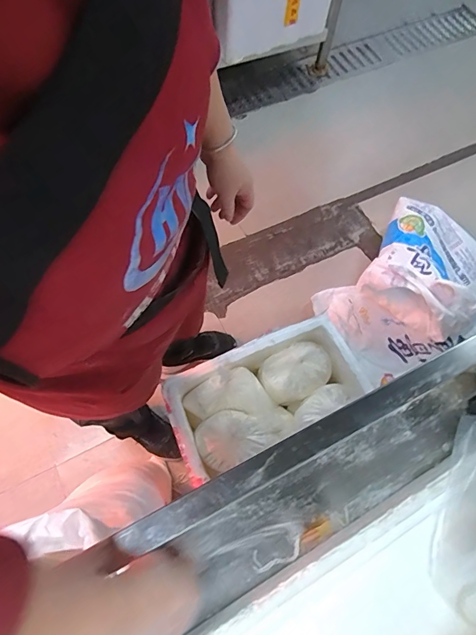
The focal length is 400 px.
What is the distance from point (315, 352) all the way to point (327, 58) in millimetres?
1807

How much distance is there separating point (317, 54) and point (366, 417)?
87.11 inches

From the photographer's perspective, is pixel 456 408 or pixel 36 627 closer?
pixel 36 627

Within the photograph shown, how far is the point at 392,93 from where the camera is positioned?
217.2 cm

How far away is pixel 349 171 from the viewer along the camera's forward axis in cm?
202.8

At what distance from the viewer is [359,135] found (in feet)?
6.88

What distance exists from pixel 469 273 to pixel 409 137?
3.648ft

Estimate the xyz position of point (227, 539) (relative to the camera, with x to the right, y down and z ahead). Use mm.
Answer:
(-12, 258, 469)

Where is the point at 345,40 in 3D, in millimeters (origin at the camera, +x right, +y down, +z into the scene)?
(587, -1509, 2192)

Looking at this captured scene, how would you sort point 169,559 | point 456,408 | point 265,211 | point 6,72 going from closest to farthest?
1. point 6,72
2. point 169,559
3. point 456,408
4. point 265,211

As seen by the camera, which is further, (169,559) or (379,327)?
(379,327)

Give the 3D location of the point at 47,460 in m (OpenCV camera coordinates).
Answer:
(-0.582, 0.437, 1.229)

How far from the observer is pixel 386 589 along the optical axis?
18.32 inches

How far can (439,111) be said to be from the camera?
2.24 metres

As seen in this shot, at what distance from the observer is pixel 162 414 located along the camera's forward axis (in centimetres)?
126.0

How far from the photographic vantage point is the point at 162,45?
212 millimetres

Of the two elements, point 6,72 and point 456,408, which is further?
point 456,408

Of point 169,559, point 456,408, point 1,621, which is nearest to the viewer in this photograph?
point 1,621

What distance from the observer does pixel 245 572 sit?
0.46m

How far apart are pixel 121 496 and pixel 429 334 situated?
1.12 meters

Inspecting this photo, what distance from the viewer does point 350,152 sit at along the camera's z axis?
204.7cm

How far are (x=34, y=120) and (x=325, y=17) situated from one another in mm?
2070

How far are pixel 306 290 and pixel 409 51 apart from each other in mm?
1712
